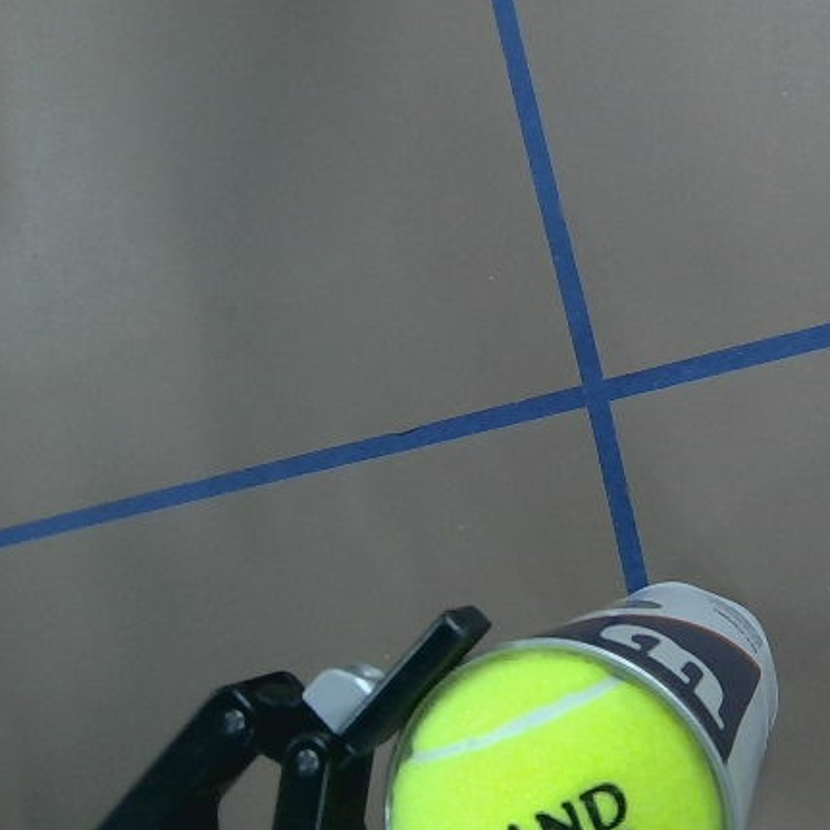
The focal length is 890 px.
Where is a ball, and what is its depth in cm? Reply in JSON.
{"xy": [547, 778], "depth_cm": 15.5}
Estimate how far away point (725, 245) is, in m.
0.385
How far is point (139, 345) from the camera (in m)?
0.475
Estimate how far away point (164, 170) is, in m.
0.474
